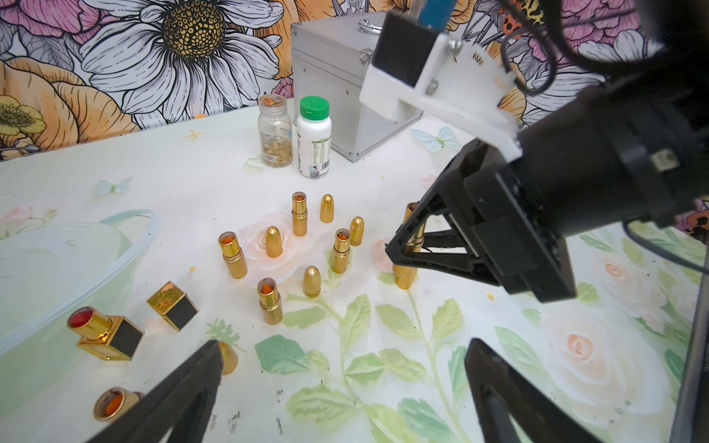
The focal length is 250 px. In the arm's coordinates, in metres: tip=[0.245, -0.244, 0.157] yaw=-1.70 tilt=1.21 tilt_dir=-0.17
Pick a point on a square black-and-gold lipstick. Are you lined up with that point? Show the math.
Square black-and-gold lipstick: at (107, 338)
Where the gripper would land if it went straight down: (328, 411)
Gap right in the image ≈ -0.179 m
Gap up in the image ≈ 0.037 m
Image right, in the arm's axes = (cos(yaw), sin(yaw)) = (cos(-1.70), sin(-1.70)) = (-0.129, -0.992)
Image up, in the arm's axes = (-sin(yaw), cos(yaw)) = (0.992, -0.129)
Move = gap right · image right + gap up · image up = -0.179 · (-0.129, -0.992) + 0.037 · (0.992, -0.129) = (0.060, 0.173) m
Target = tip + move = (0.245, -0.244) + (0.060, 0.173) = (0.305, -0.071) m
Distance to move = √(0.060² + 0.173²) = 0.183 m
Lined up (within 0.02 m)? 0.183 ≥ 0.02, so no
